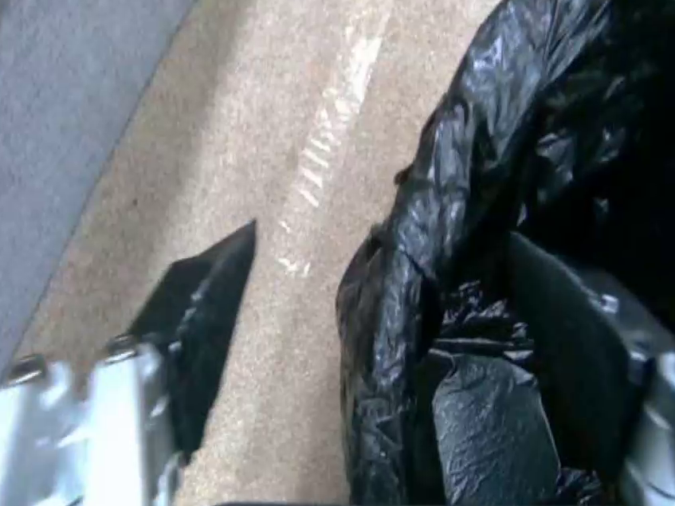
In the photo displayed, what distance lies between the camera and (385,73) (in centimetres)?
42.6

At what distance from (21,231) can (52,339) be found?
97 mm

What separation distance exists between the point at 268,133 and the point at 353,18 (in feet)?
0.47

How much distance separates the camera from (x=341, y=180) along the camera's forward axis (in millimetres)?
401

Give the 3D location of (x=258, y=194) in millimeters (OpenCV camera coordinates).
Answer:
(-79, -44, 397)

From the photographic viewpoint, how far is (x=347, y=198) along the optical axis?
39.7cm

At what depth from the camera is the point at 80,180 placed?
35.4 cm

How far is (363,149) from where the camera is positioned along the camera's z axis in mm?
407

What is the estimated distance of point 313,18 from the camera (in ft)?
1.44

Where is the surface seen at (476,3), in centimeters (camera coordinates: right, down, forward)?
(16.1, -21.7, 44.5)

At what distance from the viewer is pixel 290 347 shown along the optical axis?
14.42 inches

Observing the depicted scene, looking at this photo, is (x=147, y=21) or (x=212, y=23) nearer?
(x=147, y=21)

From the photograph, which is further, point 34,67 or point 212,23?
point 212,23

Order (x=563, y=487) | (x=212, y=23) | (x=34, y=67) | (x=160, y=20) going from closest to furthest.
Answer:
1. (x=34, y=67)
2. (x=563, y=487)
3. (x=160, y=20)
4. (x=212, y=23)

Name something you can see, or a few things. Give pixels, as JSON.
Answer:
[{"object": "black liner", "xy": [479, 165]}]

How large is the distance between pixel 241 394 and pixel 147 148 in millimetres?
214

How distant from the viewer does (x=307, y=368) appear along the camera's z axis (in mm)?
362

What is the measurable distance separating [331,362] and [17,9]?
0.955 ft
